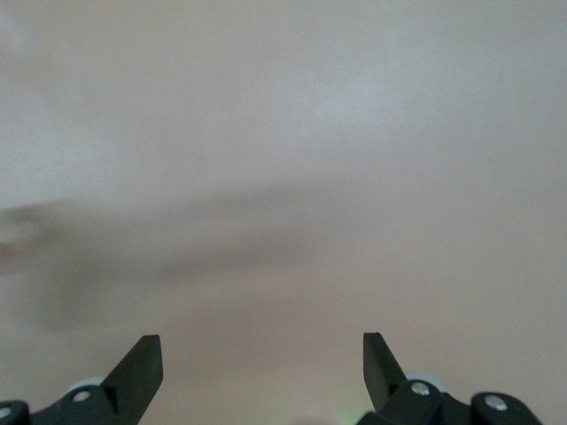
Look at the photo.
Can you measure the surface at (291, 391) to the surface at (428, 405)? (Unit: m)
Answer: About 0.642 metres
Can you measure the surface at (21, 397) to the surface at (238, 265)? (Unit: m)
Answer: About 0.545 metres
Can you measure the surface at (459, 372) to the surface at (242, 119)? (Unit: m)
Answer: About 0.612 metres
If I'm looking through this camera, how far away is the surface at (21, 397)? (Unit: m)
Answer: About 0.701 metres
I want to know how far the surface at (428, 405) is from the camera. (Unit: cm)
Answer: About 9.7 centimetres
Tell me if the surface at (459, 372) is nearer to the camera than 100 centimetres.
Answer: Yes
